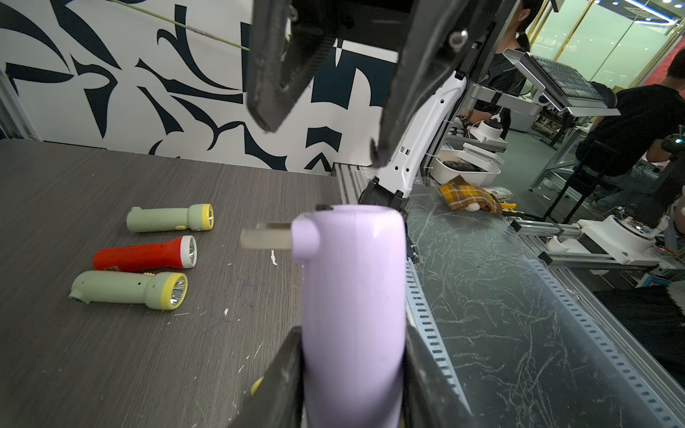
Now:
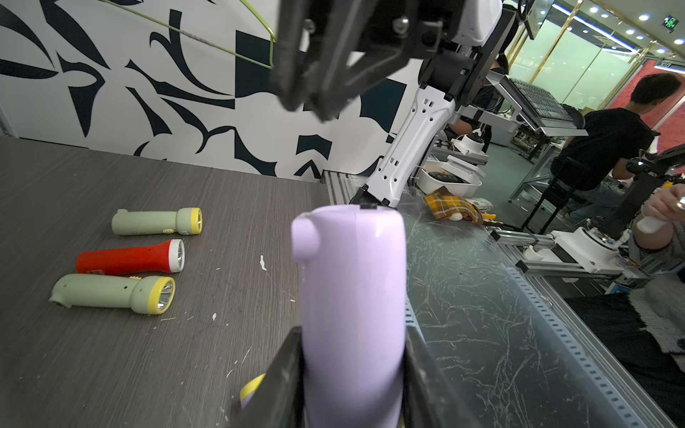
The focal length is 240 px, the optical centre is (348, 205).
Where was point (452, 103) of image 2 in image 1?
[463, 81]
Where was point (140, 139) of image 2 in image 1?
[154, 138]
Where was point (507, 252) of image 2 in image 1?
[528, 243]
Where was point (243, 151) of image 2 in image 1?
[253, 146]
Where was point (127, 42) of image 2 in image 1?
[136, 41]
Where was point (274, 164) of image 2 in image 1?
[284, 158]
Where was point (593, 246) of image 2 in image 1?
[626, 235]
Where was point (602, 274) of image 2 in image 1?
[635, 266]
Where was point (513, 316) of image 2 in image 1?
[537, 311]
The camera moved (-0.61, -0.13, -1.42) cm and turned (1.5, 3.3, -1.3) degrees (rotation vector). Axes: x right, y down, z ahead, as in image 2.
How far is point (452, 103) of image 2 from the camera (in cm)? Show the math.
Match in image 1: (463, 81)
Lens distortion: small, but non-square pixels can throw off triangulation
Depth by eye ≈ 38.0 cm
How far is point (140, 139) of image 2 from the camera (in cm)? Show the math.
Match in image 1: (154, 138)
Lens distortion: small
Corrected for the turn = (154, 138) rotated by (-1.5, -3.3, 1.3) degrees = (133, 137)
Disparity in x = 133 - 140 = -7 px, too small to triangulate
Depth by eye ≈ 61.1 cm
